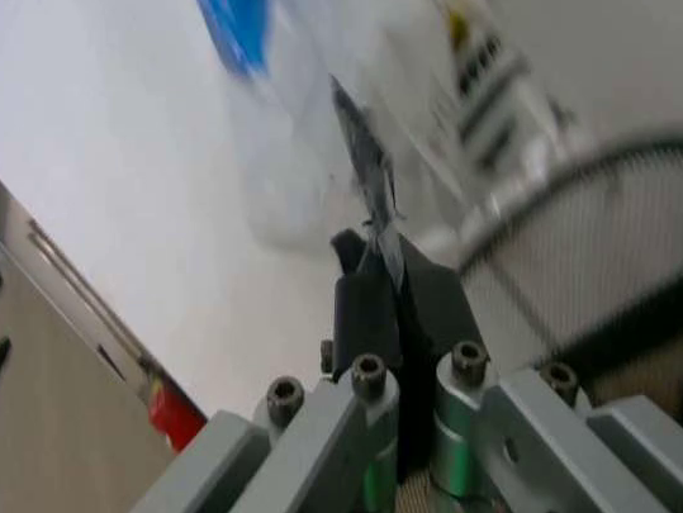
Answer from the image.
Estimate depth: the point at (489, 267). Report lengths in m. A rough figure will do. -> 0.48 metres.
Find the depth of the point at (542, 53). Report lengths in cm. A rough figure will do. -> 38 centimetres.
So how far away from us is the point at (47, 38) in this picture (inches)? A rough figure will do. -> 25 inches.
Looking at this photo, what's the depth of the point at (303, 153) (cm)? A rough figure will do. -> 53 centimetres.
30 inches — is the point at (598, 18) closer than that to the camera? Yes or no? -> Yes.
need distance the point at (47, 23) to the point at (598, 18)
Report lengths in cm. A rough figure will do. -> 74 centimetres.
